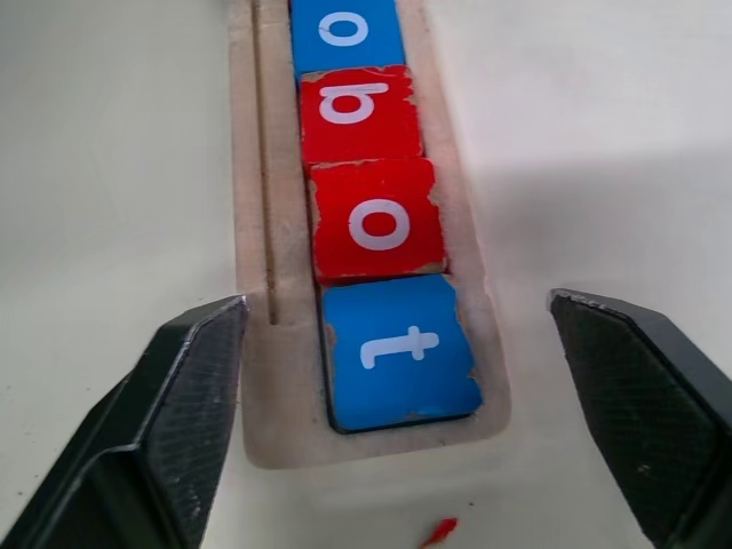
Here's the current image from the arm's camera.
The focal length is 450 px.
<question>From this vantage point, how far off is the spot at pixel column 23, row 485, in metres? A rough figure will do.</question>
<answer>Around 0.10 m</answer>
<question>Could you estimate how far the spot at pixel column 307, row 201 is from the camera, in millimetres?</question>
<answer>Around 121 mm</answer>
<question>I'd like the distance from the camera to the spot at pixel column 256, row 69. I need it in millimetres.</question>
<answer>Around 134 mm</answer>
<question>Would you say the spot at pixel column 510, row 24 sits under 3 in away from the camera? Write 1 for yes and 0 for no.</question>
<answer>0</answer>
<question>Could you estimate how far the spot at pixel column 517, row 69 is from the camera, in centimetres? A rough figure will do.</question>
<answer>Around 14 cm</answer>
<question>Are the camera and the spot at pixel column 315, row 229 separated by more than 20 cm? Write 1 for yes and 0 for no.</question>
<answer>0</answer>
